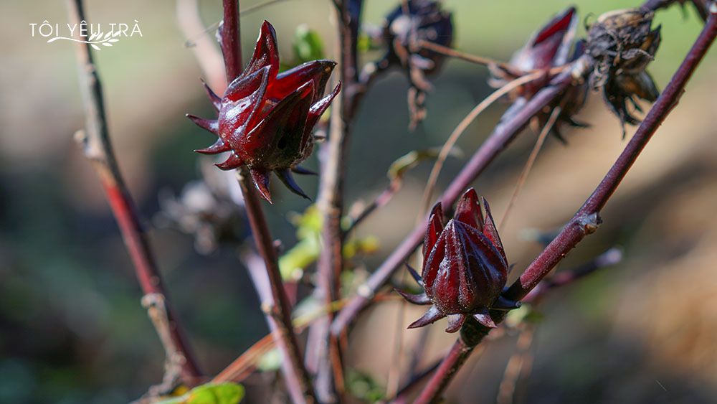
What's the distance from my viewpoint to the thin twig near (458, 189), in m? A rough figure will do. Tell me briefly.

Roughly 0.34 m.

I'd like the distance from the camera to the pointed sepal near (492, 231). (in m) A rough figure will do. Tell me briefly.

0.28 m from the camera.

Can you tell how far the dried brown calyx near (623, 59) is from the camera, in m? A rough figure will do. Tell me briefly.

Depth: 0.31 m.

